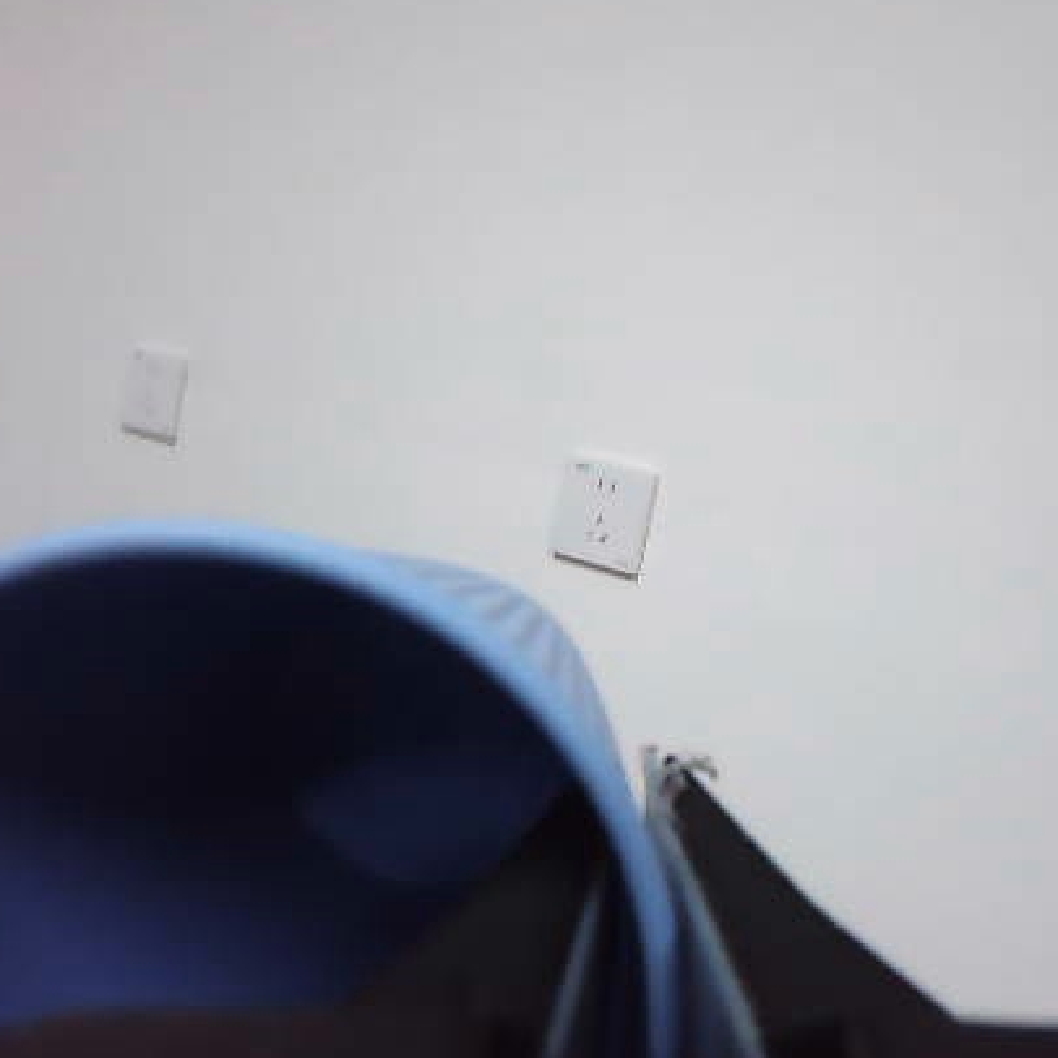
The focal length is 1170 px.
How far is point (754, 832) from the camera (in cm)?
90.4
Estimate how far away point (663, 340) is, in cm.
93.2
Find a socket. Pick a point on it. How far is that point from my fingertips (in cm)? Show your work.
Where the fingertips would meet: at (645, 791), depth ~ 13.4 cm
Socket: at (608, 514), depth ~ 95.1 cm
Forward = object depth - fingertip depth = 95.1 - 13.4 = 81.7 cm
Right of the fingertips ~ -3.1 cm
Down from the fingertips ~ -6.6 cm
Straight-line distance = sqrt(forward**2 + right**2 + down**2) = sqrt(81.7**2 + (-3.1)**2 + (-6.6)**2) = 82.0 cm
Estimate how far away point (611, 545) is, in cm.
95.0
